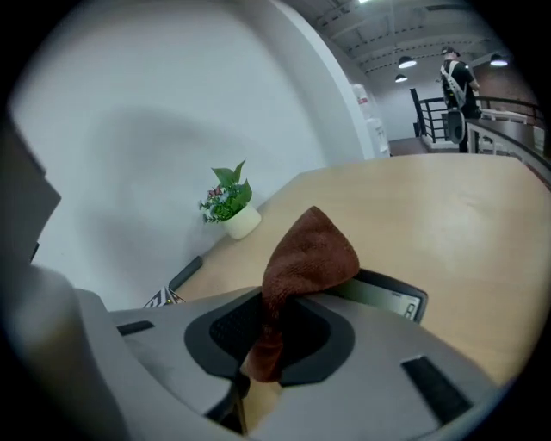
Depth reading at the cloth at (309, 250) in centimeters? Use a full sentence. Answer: The cloth at (309, 250) sits 9.5 centimeters from the camera.
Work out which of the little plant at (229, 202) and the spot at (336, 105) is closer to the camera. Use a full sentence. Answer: Weighing the little plant at (229, 202) against the spot at (336, 105) for camera distance, the nearer is the little plant at (229, 202).
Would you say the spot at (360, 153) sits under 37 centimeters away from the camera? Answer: No.
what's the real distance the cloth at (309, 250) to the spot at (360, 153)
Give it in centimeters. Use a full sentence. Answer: distance from the cloth at (309, 250) to the spot at (360, 153) is roughly 115.1 centimeters
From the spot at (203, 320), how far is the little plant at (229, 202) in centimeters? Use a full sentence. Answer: As the crow flies, the spot at (203, 320) to the little plant at (229, 202) is 35.4 centimeters.
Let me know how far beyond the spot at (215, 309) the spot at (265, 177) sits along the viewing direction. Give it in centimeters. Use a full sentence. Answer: From the camera, the spot at (265, 177) is more distant than the spot at (215, 309) by 56.0 centimeters.
